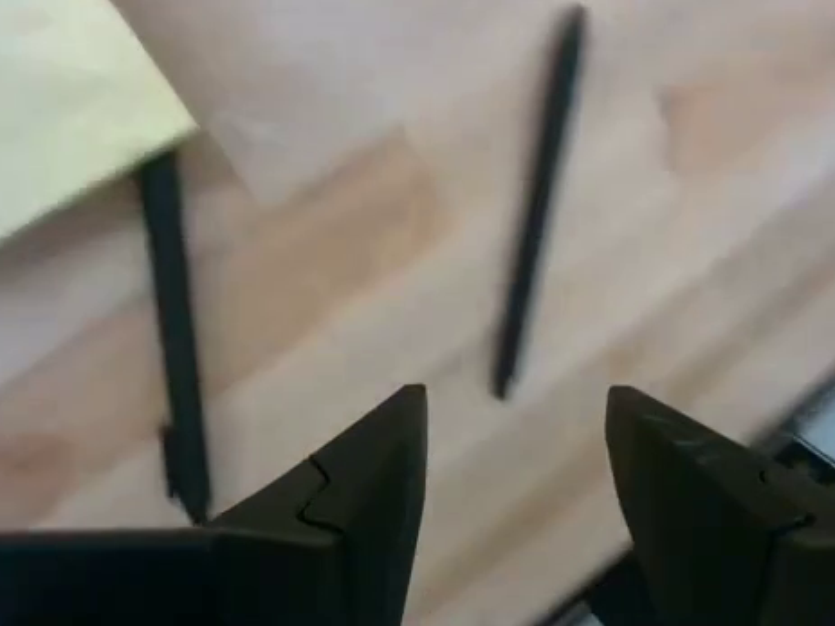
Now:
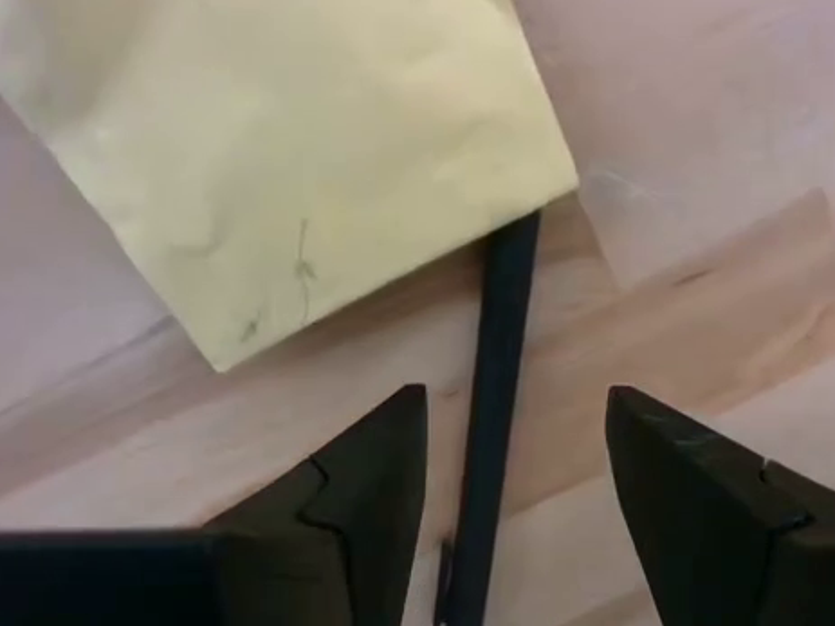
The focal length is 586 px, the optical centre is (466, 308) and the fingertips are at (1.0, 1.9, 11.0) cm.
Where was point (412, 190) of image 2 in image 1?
[52, 138]
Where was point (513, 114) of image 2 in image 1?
[129, 78]
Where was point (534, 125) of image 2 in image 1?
[150, 87]
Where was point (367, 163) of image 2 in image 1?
[5, 117]
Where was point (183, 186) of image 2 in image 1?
out of view
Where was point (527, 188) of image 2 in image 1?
[154, 133]
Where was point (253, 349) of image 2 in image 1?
out of view
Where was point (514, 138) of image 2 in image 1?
[134, 96]
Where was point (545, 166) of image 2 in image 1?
[167, 118]
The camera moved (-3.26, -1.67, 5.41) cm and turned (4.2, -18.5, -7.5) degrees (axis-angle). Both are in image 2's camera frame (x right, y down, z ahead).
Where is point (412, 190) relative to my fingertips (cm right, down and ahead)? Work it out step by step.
Same point in image 1: (52, 138)
Lens distortion: small
With the camera's turn undone = (52, 138) rotated by (-4.2, 18.5, 7.5) degrees = (312, 172)
Disparity in x = 312 - 412 = -100 px
Pixels from centre = 312 - 466 = -154 px
Depth = (focal length * move right - pixels from centre * move ahead) / disparity = (586 * (-3.26) - (-154) * 5.41) / (-100) = (-1910.36 - (-833.14)) / (-100) = -1077.22 / (-100) = 10.8 cm
Right of the camera = (x - centre x) * depth / focal length = (412 - 466) * 10.8 / 586 = -1.0 cm
Down from the camera = (y - centre y) * depth / focal length = (190 - 308) * 10.8 / 586 = -2.2 cm
From the fingertips = (right, down, depth) - fingertips = (-1.0, -2.2, 10.8) - (1.0, 1.9, 11.0) = (-2.0, -4.1, -0.2) cm
Between the fingers? no
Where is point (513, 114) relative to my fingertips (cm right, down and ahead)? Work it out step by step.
Same point in image 1: (129, 78)
Lens distortion: small
With the camera's turn undone = (129, 78) rotated by (-4.2, 18.5, 7.5) degrees = (377, 123)
Disparity in x = 377 - 513 = -136 px
Pixels from centre = 377 - 466 = -89 px
Depth = (focal length * move right - pixels from centre * move ahead) / disparity = (586 * (-3.26) - (-89) * 5.41) / (-136) = (-1910.36 - (-481.49)) / (-136) = -1428.87 / (-136) = 10.5 cm
Right of the camera = (x - centre x) * depth / focal length = (513 - 466) * 10.5 / 586 = 0.8 cm
Down from the camera = (y - centre y) * depth / focal length = (114 - 308) * 10.5 / 586 = -3.5 cm
From the fingertips = (right, down, depth) - fingertips = (0.8, -3.5, 10.5) - (1.0, 1.9, 11.0) = (-0.2, -5.4, -0.5) cm
Between the fingers? no
